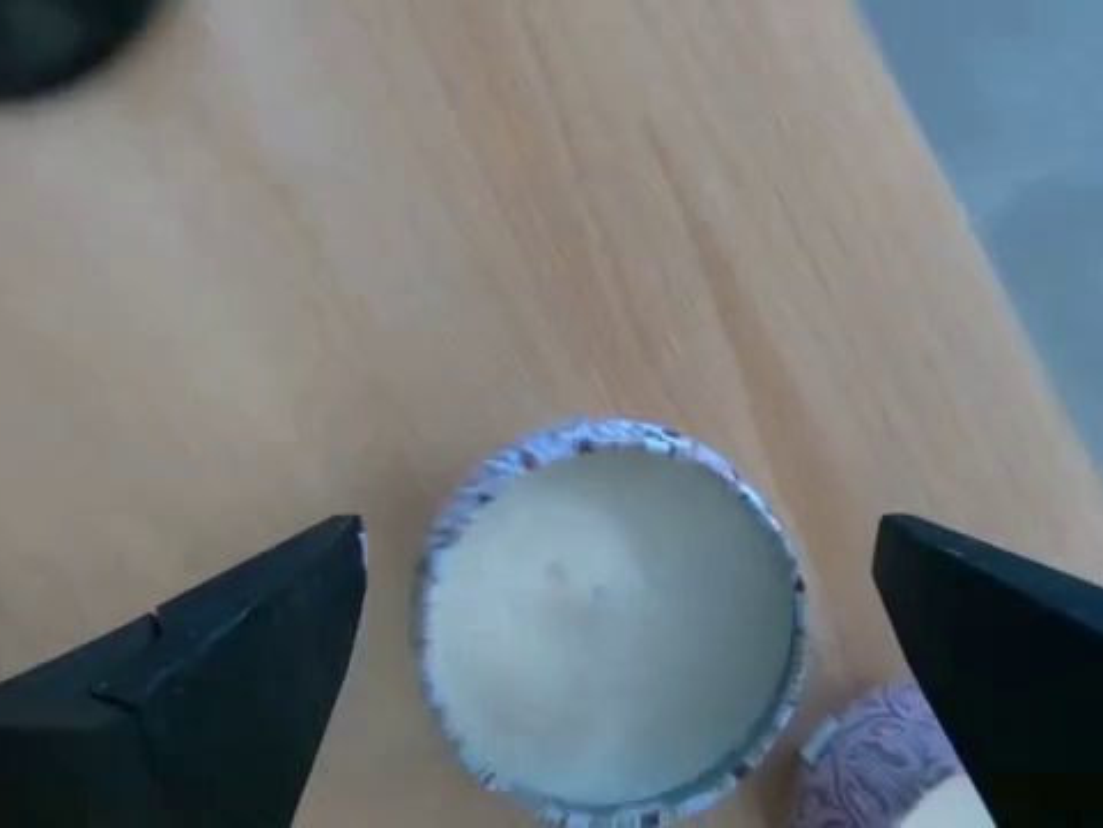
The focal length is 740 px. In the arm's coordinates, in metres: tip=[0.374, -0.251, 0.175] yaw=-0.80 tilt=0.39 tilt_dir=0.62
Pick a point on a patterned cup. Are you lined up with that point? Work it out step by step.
Patterned cup: at (614, 594)
Where the gripper would land: (634, 538)
Error right in the image ≈ -0.003 m
Error up in the image ≈ -0.009 m
Image right, in the arm's axes = (cos(yaw), sin(yaw)) = (cos(-0.80), sin(-0.80)) = (0.697, -0.717)
Image up, in the arm's axes = (-sin(yaw), cos(yaw)) = (0.717, 0.697)
Move = error right · image right + error up · image up = -0.003 · (0.697, -0.717) + (-0.009) · (0.717, 0.697) = (-0.009, -0.004) m
Target = tip + move = (0.374, -0.251) + (-0.009, -0.004) = (0.365, -0.255) m
Distance to move = √((-0.009)² + (-0.004)²) = 0.010 m
Lined up (within 0.02 m)? 0.010 < 0.02, so yes
